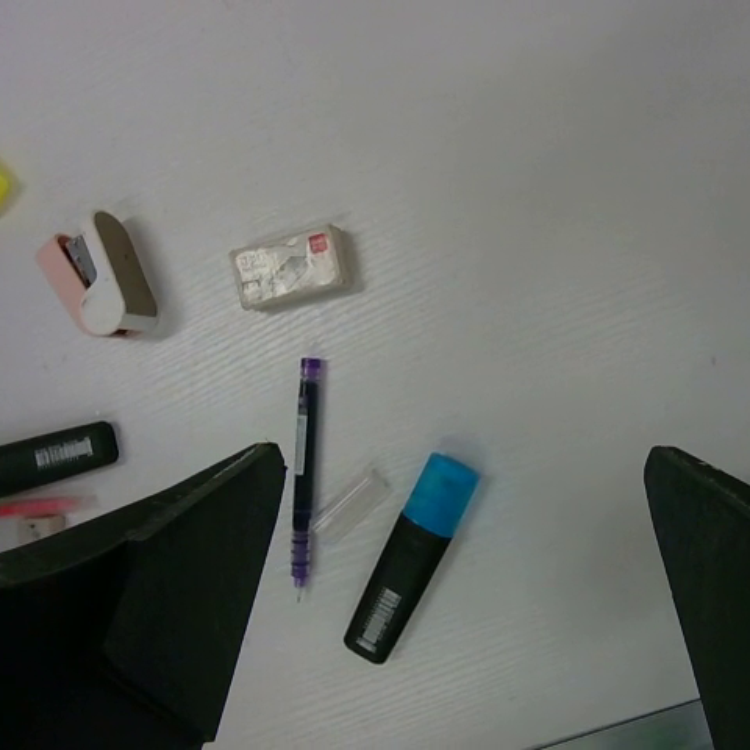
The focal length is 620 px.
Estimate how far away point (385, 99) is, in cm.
30.6
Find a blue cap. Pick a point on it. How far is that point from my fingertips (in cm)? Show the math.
Where the fingertips would meet: pixel (460, 458), depth ≈ 14.9 cm
Blue cap: pixel (442, 494), depth ≈ 28.4 cm
Forward = object depth − fingertip depth = 28.4 − 14.9 = 13.5 cm
Right of the fingertips ≈ -0.8 cm
Down from the fingertips ≈ 3.5 cm
Total distance = √(forward² + right² + down²) = √(13.5² + (-0.8)² + 3.5²) = 14.0 cm
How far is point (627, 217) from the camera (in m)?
0.286
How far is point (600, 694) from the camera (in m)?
0.286
